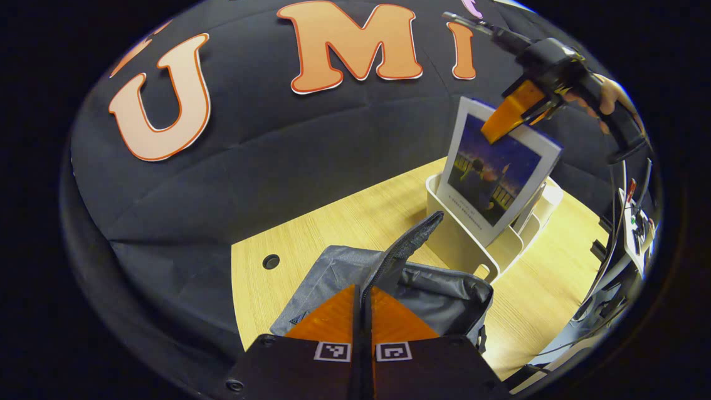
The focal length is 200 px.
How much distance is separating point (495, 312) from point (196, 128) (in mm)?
800

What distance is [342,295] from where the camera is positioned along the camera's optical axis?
0.12 meters

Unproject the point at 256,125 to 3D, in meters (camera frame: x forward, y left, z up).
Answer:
(0.395, 0.230, 0.199)

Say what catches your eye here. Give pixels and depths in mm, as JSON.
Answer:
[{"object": "grey fabric schoolbag", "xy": [424, 289], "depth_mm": 350}]

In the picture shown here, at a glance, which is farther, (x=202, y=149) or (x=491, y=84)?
(x=491, y=84)

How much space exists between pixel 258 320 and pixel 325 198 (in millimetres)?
470

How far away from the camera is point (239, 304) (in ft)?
1.36

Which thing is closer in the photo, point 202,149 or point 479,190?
point 479,190

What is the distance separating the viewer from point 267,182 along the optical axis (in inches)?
20.26

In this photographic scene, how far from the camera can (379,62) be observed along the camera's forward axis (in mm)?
411

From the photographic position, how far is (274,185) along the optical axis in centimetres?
53.2

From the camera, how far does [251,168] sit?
0.47 m

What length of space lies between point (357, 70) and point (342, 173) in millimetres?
350

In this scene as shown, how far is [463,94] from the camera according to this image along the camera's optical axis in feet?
1.96

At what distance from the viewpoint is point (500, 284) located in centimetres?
33.3

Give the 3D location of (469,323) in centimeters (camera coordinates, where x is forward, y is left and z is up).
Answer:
(25.3, -20.8, -25.4)

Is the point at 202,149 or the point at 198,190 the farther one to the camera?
the point at 198,190

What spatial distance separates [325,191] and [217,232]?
397 mm
